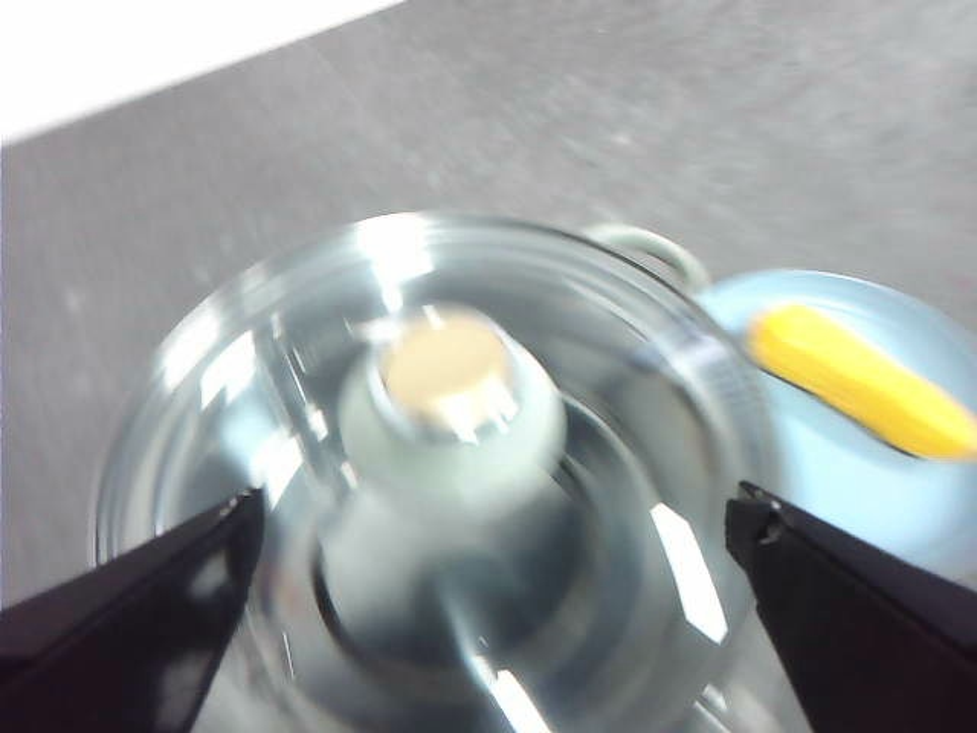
Prompt: lateral delta fingertips to the corn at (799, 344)
Use metres.
Response: 0.173 to the right

Prompt: Would the hand remain short of the lid at (496, 434) following a 0.06 m forward move along its axis?
Response: yep

Prompt: Is my end effector aligned on the lid at (496, 434) inside 0.05 m?
Response: yep

Prompt: How far is the corn in front of your fingers, counting only the direction they point (metres)?
Response: 0.267

